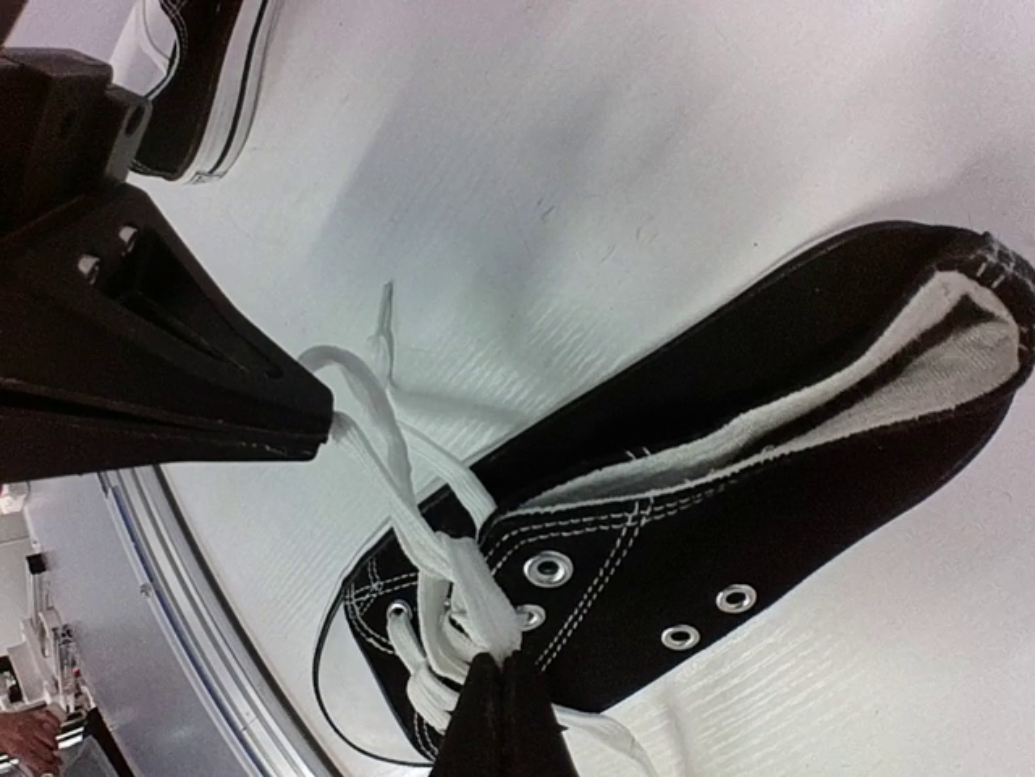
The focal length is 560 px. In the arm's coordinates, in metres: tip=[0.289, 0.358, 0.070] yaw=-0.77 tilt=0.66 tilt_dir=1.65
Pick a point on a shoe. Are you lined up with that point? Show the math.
Shoe: at (191, 55)
Spot straight below the gripper: (578, 611)
Gap right in the image ≈ -0.195 m
Gap up in the image ≈ 0.209 m
Image right, in the arm's axes = (cos(yaw), sin(yaw)) = (cos(-0.77), sin(-0.77)) = (0.718, -0.696)
Image up, in the arm's axes = (-sin(yaw), cos(yaw)) = (0.696, 0.718)
Move = gap right · image right + gap up · image up = -0.195 · (0.718, -0.696) + 0.209 · (0.696, 0.718) = (0.005, 0.286) m
New position = tip + move = (0.289, 0.358) + (0.005, 0.286) = (0.294, 0.644) m
Distance to move = √(0.005² + 0.286²) = 0.286 m
Lined up (within 0.02 m)? 0.286 ≥ 0.02, so no
